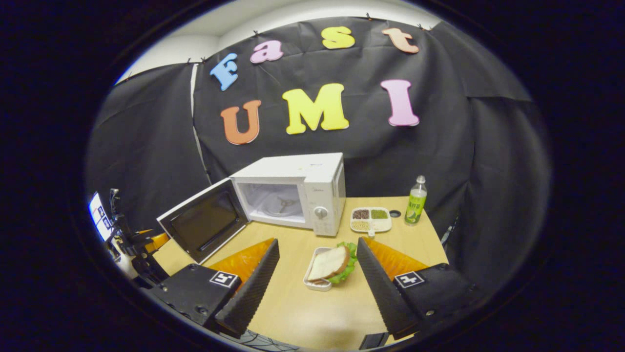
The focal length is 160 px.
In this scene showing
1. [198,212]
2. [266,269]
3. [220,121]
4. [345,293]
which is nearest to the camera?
[266,269]

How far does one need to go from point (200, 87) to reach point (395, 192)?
69.35 inches

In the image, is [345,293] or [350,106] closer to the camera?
[345,293]

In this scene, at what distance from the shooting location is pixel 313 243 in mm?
519

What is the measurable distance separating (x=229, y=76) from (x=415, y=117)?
1.234 metres

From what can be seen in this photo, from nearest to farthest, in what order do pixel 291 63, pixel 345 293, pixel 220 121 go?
pixel 345 293, pixel 291 63, pixel 220 121

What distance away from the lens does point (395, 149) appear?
29.55 inches

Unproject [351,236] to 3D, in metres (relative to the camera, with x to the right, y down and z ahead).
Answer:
(0.138, 0.237, 0.530)

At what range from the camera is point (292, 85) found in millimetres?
770

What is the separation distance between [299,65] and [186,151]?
1010mm

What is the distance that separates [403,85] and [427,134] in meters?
0.330

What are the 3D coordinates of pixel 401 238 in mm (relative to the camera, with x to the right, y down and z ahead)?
(316, 241, 466)

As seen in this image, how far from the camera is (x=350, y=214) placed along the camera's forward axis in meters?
0.673

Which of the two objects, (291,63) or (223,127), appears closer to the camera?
(291,63)

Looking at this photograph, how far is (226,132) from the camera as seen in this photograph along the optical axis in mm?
957

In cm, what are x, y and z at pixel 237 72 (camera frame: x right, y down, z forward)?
(-53.9, -85.5, 74.9)

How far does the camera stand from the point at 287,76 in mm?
746

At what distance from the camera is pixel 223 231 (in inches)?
21.14

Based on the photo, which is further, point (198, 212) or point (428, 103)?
point (428, 103)

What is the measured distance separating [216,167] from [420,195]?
1.370 m

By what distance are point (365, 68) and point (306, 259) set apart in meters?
1.060

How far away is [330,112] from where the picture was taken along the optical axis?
0.795 meters

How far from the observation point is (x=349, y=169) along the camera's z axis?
34.63 inches
